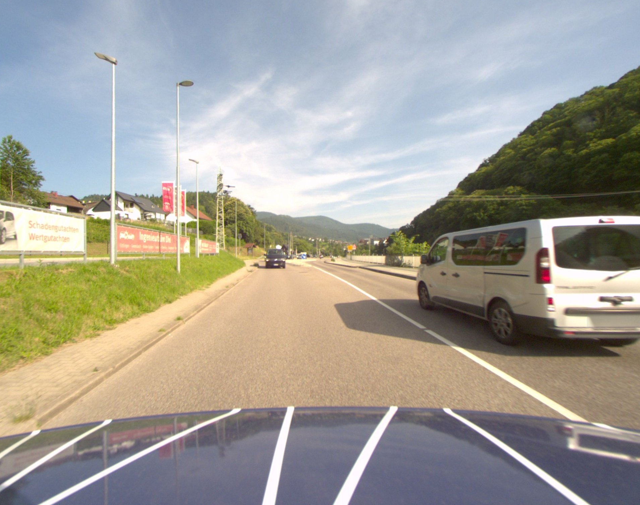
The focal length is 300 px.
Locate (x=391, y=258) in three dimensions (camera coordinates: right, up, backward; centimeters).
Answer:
(705, -60, -3195)

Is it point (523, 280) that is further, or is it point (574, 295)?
point (523, 280)

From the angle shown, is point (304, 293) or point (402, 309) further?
point (304, 293)

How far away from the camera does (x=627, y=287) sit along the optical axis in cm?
326

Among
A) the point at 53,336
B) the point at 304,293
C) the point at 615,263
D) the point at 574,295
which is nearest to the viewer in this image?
the point at 615,263

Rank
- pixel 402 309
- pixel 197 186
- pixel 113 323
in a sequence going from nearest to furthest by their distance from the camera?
pixel 113 323 → pixel 402 309 → pixel 197 186

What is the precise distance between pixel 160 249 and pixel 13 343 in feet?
30.9

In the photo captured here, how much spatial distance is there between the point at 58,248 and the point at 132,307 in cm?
214

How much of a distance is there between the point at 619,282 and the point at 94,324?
7.83 metres

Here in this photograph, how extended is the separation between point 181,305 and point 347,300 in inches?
211

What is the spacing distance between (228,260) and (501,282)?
23.3 meters

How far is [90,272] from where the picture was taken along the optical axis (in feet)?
23.9

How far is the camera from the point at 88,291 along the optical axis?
20.9 feet

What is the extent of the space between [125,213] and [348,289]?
7818 cm

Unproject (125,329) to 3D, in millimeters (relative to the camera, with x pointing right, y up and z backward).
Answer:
(-4163, -1649, -6098)

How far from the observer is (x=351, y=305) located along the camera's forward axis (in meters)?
9.60

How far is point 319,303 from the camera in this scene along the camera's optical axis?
32.4ft

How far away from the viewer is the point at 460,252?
6.38m

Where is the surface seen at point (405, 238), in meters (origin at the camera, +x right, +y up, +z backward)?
(7.79, 1.32, -29.62)

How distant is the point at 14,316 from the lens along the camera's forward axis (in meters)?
4.41

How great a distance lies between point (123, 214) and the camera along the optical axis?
2795 inches

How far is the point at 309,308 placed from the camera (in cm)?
895

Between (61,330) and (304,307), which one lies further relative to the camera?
(304,307)
